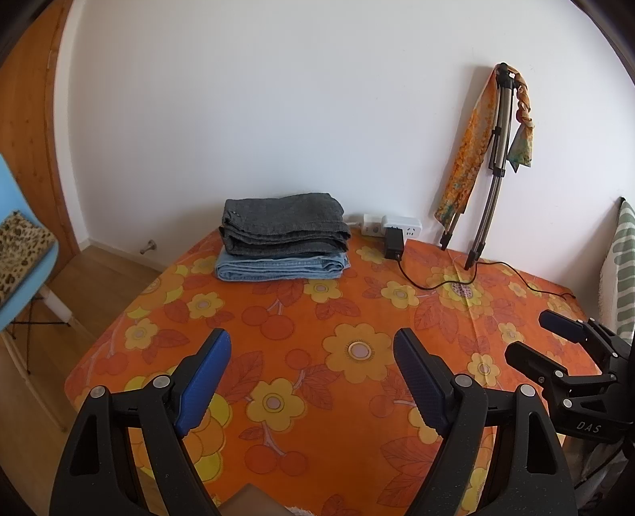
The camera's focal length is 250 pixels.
Find the orange patterned scarf and give the pixel.
=> <466, 166>
What depth does the camera see the spot at pixel <228, 74> at, in meters? Leave out the unit.
=> 0.484
What's the camera depth reading for the black plug-in adapter, in meters? Leave out the unit.
=> 0.509
Work out which of the spot at pixel <456, 202> and the spot at pixel <310, 175> is closer to the camera.
=> spot at pixel <456, 202>
